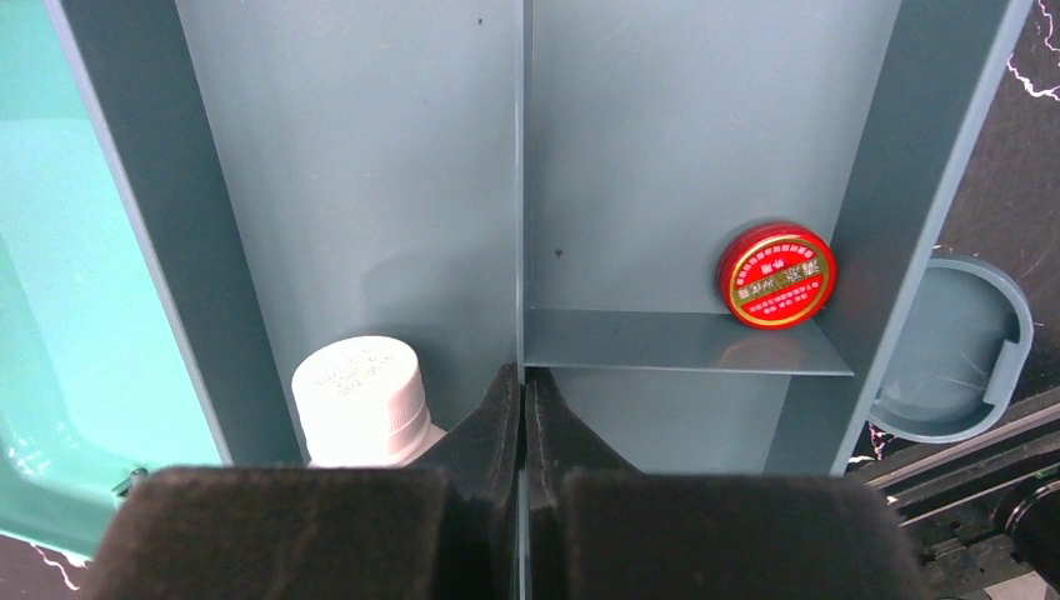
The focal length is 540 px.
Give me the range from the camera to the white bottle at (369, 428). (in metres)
0.121 metres

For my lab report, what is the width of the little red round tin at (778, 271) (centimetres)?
2.6 centimetres

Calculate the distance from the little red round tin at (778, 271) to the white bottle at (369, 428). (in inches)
4.0 inches

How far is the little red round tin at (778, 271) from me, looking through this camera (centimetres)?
12.9 centimetres

